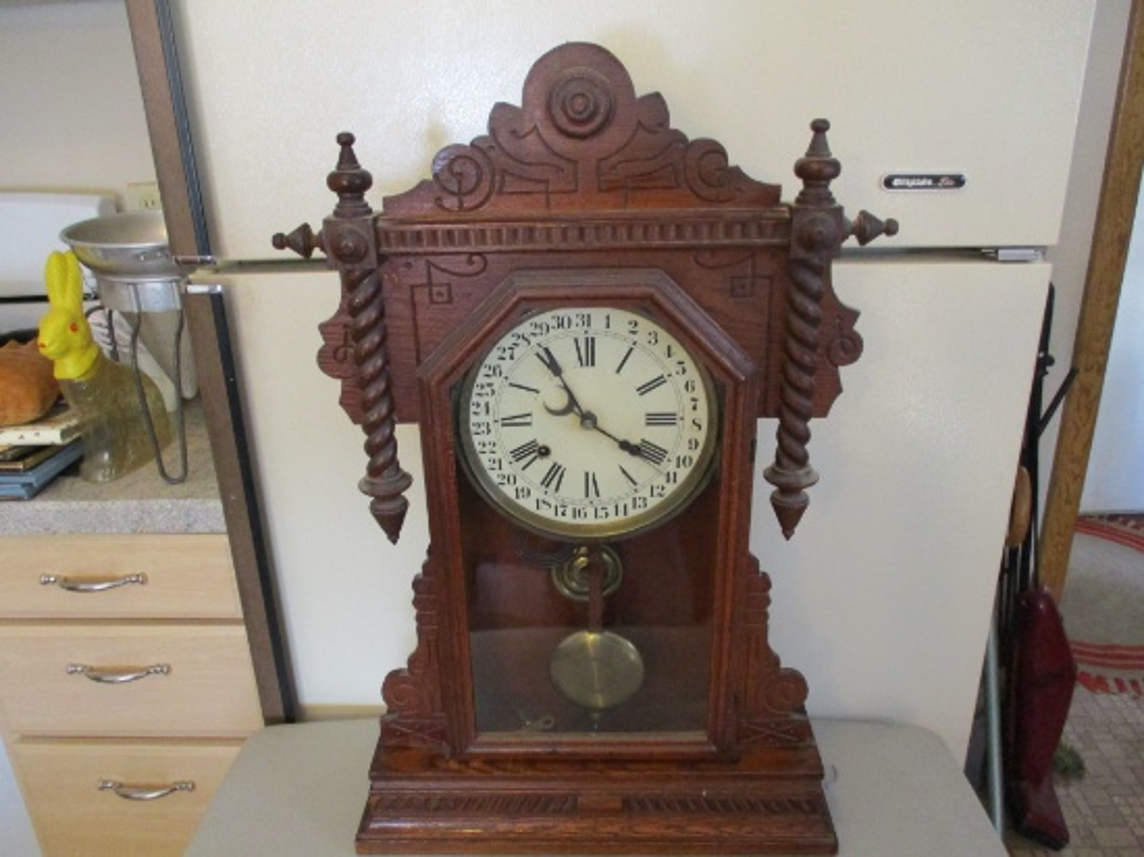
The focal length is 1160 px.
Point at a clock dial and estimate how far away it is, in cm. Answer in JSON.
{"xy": [587, 423], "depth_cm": 85.4}
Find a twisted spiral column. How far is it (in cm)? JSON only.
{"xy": [797, 396], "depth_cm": 83.2}
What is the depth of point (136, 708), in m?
1.172
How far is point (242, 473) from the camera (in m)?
1.019
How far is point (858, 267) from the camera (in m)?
0.947
